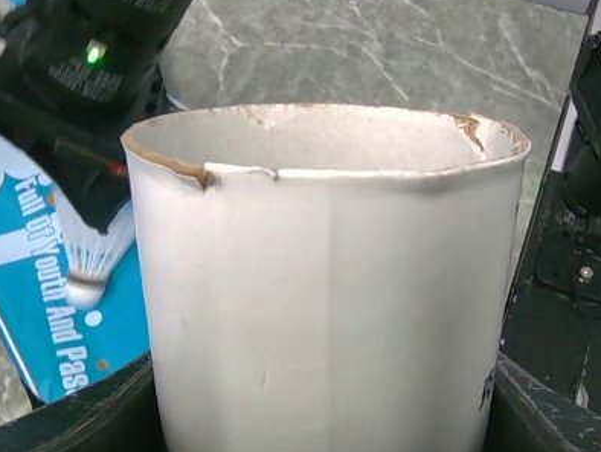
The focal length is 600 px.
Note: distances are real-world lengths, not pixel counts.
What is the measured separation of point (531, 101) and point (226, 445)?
1.785 ft

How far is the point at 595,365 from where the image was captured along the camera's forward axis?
1.318 ft

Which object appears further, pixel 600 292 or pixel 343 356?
pixel 600 292

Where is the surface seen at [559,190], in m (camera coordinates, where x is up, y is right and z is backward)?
(0.030, 0.216, -0.484)

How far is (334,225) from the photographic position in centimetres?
7.4

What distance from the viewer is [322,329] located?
78 mm

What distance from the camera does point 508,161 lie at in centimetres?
8.3

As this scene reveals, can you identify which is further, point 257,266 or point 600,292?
point 600,292

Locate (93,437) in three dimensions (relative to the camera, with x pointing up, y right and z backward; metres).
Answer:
(-0.030, -0.029, -0.086)

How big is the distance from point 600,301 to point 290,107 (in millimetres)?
379

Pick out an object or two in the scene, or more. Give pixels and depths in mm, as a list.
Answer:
- case [11,258]: 461 mm
- tube [333,365]: 80 mm

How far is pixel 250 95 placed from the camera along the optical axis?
57.7cm

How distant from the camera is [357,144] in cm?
12.9

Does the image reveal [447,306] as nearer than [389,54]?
Yes

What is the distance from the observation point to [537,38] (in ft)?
1.990

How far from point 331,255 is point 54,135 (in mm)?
272

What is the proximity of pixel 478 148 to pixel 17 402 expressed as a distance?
0.408 metres

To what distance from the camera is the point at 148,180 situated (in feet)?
0.279
